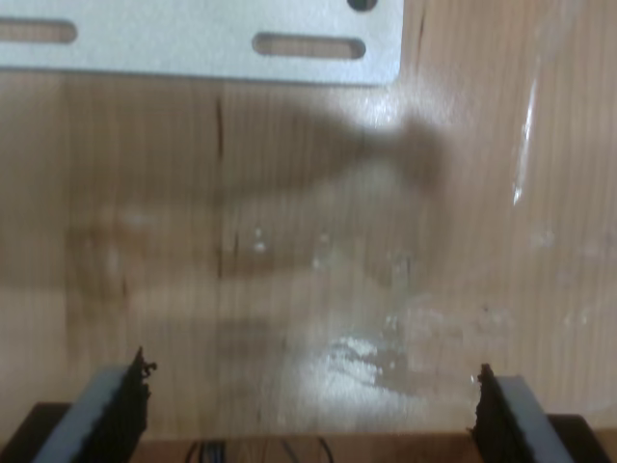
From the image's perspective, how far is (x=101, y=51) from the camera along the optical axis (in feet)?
0.522

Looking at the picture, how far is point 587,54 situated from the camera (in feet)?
0.589

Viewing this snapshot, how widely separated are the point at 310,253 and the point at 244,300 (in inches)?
0.98

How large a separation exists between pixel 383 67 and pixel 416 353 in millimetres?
90

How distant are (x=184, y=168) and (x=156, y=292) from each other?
3.8 cm

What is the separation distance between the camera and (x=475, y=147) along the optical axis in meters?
0.181

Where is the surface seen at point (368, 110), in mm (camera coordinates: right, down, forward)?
(16, -35, 175)

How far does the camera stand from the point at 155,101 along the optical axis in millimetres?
166

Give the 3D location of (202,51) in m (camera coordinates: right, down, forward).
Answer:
(-0.031, -0.049, 0.163)

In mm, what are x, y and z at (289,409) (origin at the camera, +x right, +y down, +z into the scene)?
(-8, 57, 188)

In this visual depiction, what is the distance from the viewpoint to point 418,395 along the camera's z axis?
193 millimetres

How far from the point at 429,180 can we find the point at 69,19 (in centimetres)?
11.1

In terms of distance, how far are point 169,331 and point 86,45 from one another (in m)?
0.084

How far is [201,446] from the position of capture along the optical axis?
18.5 cm

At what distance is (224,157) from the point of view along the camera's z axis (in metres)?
0.172

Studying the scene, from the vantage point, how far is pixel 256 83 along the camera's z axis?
0.554 ft

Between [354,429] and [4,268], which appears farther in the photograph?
[354,429]

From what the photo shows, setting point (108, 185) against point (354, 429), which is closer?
point (108, 185)

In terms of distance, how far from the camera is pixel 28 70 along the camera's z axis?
161 mm

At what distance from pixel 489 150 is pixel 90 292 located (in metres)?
0.127

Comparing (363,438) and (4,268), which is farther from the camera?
(363,438)
